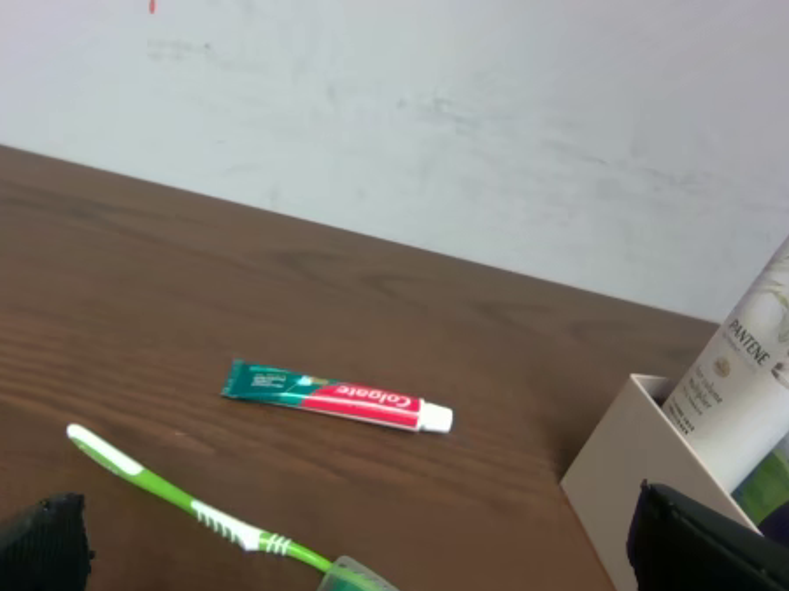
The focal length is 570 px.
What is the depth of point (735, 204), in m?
0.583
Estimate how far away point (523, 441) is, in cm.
39.4
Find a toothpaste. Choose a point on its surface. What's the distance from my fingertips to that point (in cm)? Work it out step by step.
Where the fingertips would meet: pixel (342, 518), depth ≈ 9.5 cm
Toothpaste: pixel (263, 384), depth ≈ 36.1 cm
Ahead = object depth - fingertip depth = 36.1 - 9.5 = 26.6 cm
Right of the fingertips ≈ -5.2 cm
Down from the fingertips ≈ 0.9 cm
Straight-line distance = sqrt(ahead^2 + right^2 + down^2) = sqrt(26.6^2 + (-5.2)^2 + 0.9^2) = 27.1 cm
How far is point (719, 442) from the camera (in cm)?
26.6
